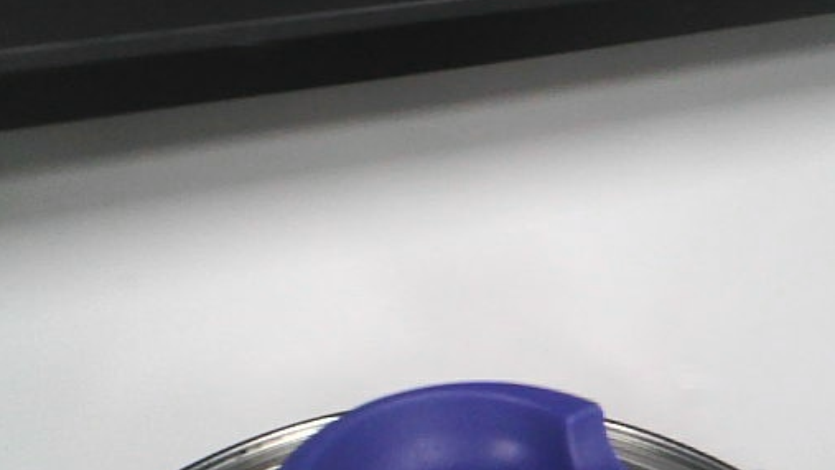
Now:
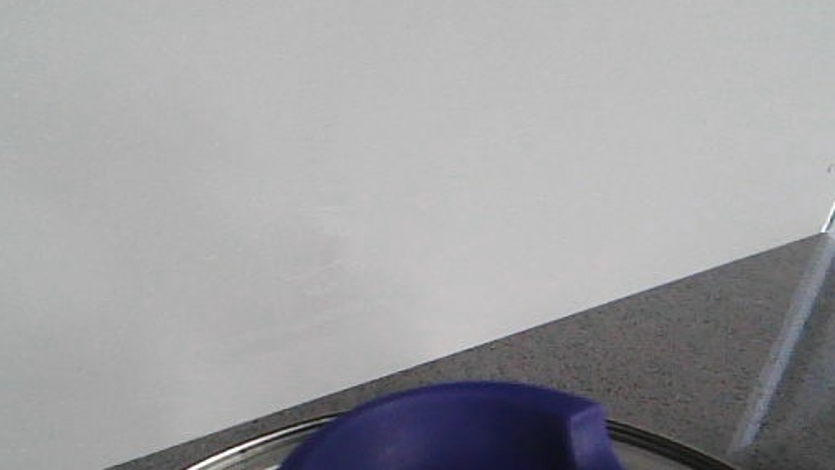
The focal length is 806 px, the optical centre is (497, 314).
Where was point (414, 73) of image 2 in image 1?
[759, 247]
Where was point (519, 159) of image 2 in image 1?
out of view
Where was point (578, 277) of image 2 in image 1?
out of view
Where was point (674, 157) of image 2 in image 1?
out of view
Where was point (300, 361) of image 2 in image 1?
out of view
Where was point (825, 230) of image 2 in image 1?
out of view
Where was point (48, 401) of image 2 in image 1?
out of view
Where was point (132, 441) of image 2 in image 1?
out of view
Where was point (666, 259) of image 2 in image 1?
out of view
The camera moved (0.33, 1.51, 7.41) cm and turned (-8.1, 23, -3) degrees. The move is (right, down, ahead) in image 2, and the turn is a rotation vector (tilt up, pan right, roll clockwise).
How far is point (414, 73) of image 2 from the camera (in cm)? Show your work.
Same point in image 1: (759, 247)
Lens distortion: small
Corrected for the turn = (759, 247) rotated by (8.1, -23, 3) degrees = (434, 140)
Parallax in y = 140 - 73 = 67 px
Pixels from centre = 140 - 314 = -174 px
Depth = (focal length * move down - pixels from centre * move ahead) / parallax = (806 * 1.51 - (-174) * 7.41) / 67 = (1217.06 - (-1289.34)) / 67 = 2506.4 / 67 = 37.4 cm
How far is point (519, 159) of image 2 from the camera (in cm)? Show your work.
Same point in image 1: out of view, so can't triangulate
Estimated depth: about 45.6 cm
